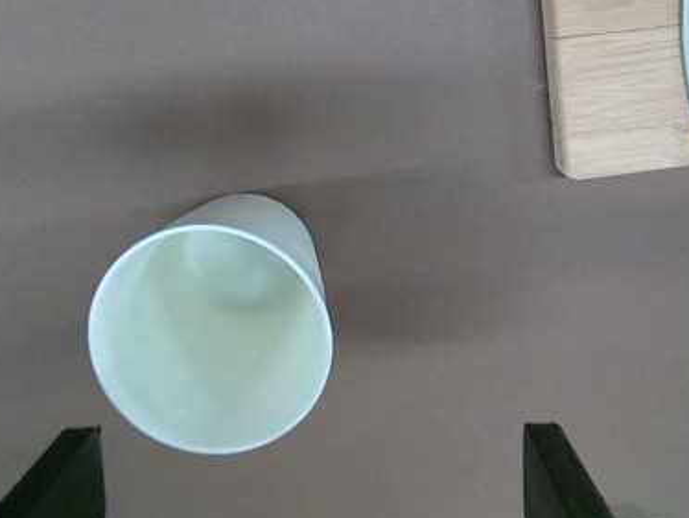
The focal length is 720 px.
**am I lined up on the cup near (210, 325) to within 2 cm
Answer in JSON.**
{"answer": false}

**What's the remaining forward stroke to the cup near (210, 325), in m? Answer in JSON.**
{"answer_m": 0.12}

